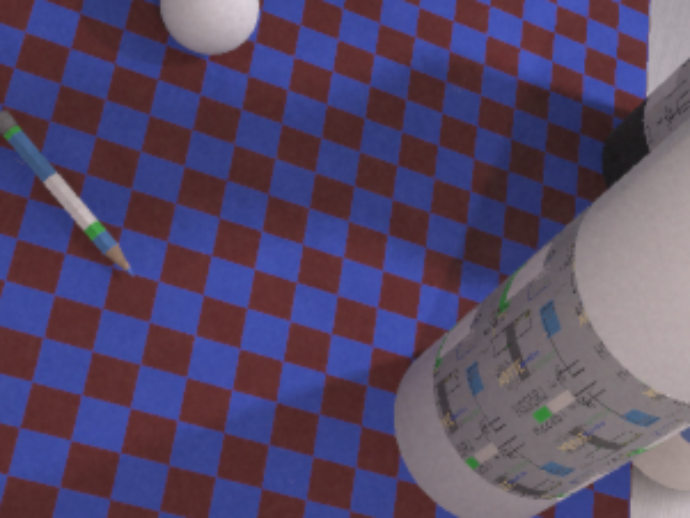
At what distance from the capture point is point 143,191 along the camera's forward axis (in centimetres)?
61.1

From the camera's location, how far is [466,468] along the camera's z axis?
22.36 inches

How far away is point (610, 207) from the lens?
1.539 feet

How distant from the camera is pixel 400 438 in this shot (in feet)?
1.975

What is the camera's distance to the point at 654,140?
26.68 inches
